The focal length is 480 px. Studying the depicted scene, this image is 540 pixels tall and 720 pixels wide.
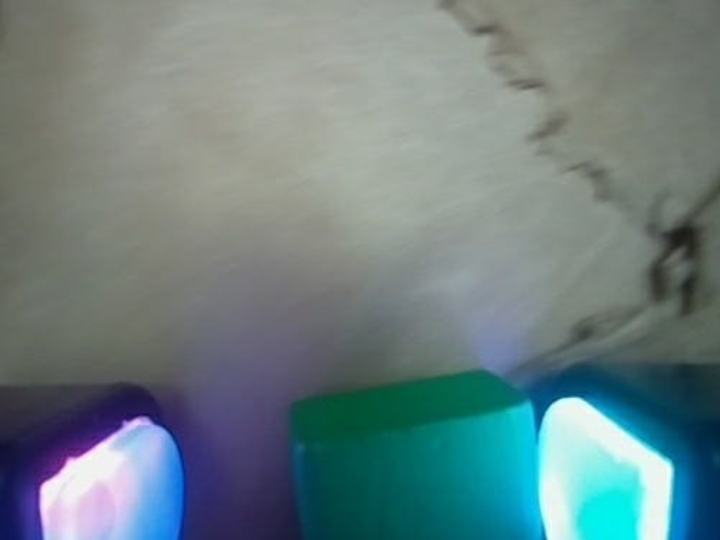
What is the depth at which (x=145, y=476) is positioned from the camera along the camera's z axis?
0.203 ft

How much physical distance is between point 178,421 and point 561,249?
62 mm

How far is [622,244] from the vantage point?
0.232 ft

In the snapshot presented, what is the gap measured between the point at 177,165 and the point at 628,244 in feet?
0.22

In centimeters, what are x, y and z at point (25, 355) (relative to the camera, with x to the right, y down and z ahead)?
(-5.0, 1.3, 6.7)

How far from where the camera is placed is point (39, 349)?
6.7 centimetres

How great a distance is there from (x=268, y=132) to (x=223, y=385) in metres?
0.04

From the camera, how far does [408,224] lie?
6.9 centimetres

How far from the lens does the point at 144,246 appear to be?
66 millimetres

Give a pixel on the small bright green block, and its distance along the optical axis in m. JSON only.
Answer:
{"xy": [414, 480], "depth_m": 0.059}

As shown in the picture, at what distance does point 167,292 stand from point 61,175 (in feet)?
0.08

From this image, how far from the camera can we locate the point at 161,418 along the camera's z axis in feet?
0.22

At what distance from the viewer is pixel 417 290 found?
0.07 metres

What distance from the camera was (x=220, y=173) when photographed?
6.6cm

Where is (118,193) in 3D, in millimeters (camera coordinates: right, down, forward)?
(-35, -11, 65)
